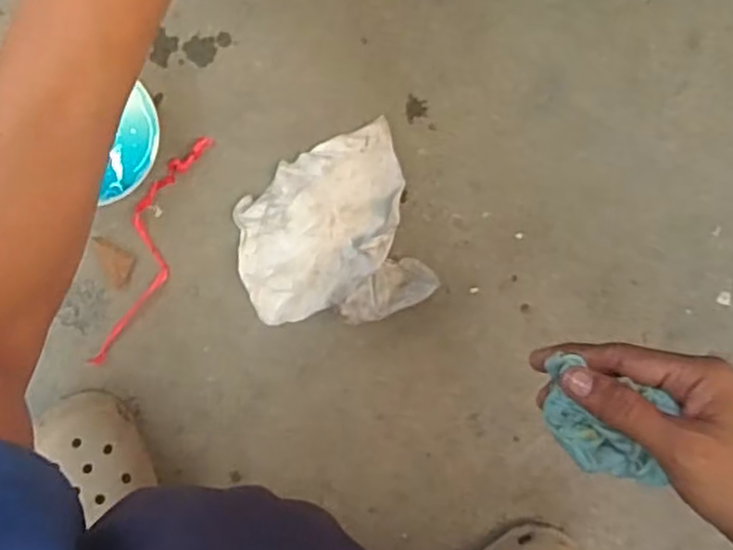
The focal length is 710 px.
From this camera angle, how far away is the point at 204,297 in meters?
0.619

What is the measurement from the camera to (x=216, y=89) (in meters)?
0.603

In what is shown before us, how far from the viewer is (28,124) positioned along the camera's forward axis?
0.316m

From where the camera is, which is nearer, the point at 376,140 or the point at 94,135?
the point at 94,135

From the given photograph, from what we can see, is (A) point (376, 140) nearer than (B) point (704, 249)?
Yes

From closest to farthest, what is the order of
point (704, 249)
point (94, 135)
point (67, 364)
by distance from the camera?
1. point (94, 135)
2. point (67, 364)
3. point (704, 249)

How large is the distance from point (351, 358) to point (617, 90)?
341 millimetres

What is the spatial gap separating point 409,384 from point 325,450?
0.096 m

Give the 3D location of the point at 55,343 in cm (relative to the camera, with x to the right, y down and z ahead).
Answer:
(-27.0, 5.9, 60.5)

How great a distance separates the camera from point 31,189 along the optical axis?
0.324m

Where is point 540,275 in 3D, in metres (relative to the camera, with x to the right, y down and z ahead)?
(0.159, 0.001, 0.664)

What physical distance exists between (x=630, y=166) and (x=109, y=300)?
48.1cm

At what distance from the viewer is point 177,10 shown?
1.940 ft

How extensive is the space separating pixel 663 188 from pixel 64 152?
0.538 metres

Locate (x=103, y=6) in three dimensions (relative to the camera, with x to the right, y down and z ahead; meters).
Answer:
(-0.119, -0.121, 0.314)

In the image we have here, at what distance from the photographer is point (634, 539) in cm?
70.5

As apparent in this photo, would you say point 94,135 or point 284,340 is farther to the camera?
point 284,340

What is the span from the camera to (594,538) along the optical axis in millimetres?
703

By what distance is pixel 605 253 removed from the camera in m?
0.668

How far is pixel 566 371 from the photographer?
400mm

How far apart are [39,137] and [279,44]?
1.075ft

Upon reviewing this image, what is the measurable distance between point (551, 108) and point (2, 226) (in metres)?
0.484

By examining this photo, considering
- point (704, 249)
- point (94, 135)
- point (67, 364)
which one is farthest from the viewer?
point (704, 249)
